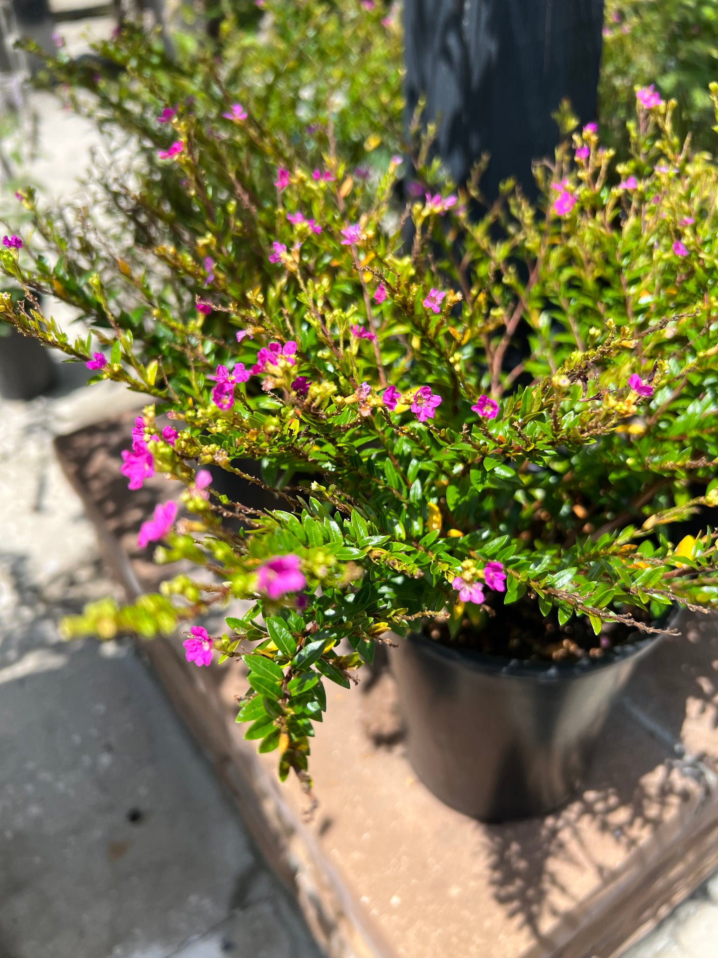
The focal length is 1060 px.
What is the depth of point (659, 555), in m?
0.544
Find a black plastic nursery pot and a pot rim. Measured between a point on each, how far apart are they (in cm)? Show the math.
Black plastic nursery pot: pixel (506, 723), depth ≈ 64.3 cm
Pot rim: pixel (543, 667), depth ≈ 60.0 cm
Offset in the image plane ≈ 4.5 cm
Depth offset = 64.3 - 60.0 = 4.3 cm
Straight-line distance = √(offset in the image plane² + depth offset²) = √(4.5² + 4.3²) = 6.2 cm
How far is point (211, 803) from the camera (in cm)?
87.6
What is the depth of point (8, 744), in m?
0.924
